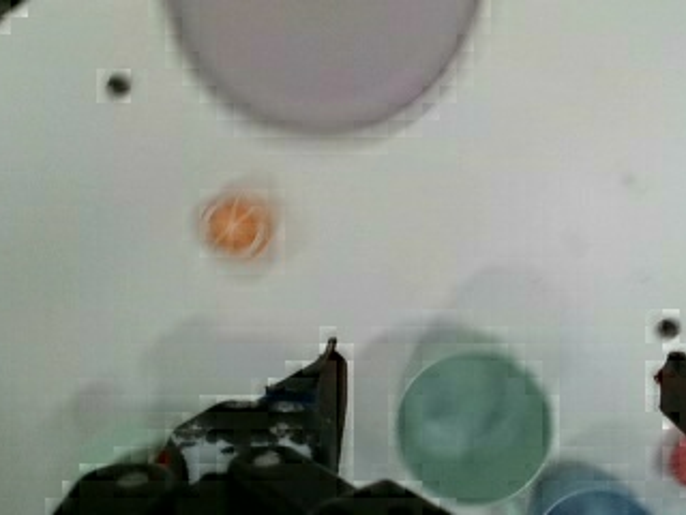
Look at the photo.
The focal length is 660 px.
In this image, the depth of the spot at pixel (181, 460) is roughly 11 cm.
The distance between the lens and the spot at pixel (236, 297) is 54 cm.
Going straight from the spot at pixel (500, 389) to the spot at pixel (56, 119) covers 42 cm.
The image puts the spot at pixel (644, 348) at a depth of 53 cm.
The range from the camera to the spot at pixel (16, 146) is 55 cm.
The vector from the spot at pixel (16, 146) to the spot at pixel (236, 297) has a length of 22 cm.
